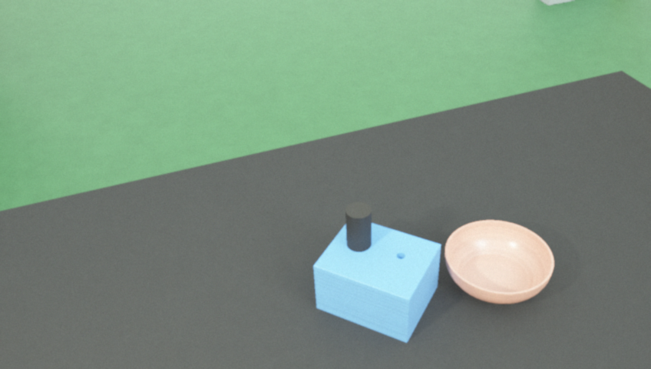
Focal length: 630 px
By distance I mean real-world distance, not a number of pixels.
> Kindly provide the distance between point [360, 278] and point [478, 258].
about 0.120 meters
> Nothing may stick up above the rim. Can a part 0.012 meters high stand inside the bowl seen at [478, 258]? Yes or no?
yes
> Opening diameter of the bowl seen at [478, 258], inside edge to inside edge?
about 0.077 meters
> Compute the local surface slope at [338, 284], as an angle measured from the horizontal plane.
about 90 deg
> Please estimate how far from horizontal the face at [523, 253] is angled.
about 48 deg
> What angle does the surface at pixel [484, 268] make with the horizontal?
about 0 deg
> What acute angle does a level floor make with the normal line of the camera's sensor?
about 37 deg
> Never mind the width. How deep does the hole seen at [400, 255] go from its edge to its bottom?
about 0.004 meters
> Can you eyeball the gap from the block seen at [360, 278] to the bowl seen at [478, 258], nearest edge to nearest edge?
about 0.006 meters
